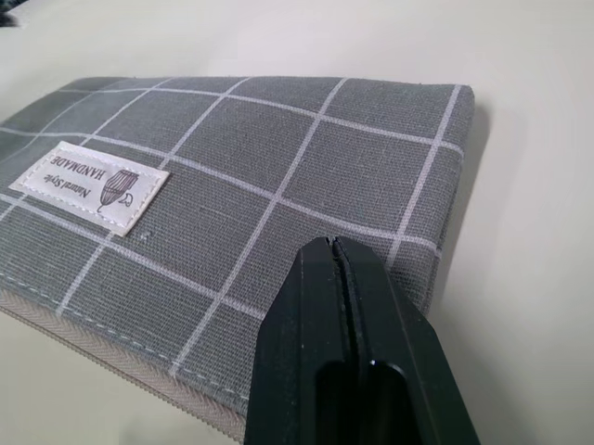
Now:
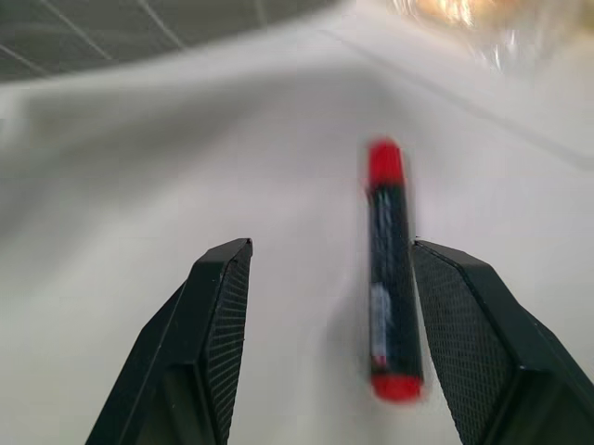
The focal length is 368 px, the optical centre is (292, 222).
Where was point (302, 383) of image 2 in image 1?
out of view
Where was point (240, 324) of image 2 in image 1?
on the gripper
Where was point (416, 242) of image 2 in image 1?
on the gripper
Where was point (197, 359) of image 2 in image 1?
on the gripper
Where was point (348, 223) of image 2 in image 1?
out of view
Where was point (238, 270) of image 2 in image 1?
on the gripper
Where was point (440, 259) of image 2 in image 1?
on the gripper
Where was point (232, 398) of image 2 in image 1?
on the gripper
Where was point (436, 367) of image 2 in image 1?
on the gripper
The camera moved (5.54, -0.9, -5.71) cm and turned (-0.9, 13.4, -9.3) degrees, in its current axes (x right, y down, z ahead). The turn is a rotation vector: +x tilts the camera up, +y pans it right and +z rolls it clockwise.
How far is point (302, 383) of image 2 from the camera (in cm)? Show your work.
Match in image 1: out of view, so can't triangulate
Estimated depth ≈ 12.9 cm
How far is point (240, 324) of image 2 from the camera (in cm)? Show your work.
Match in image 1: it moves with the camera, so can't triangulate
Estimated depth ≈ 8.2 cm
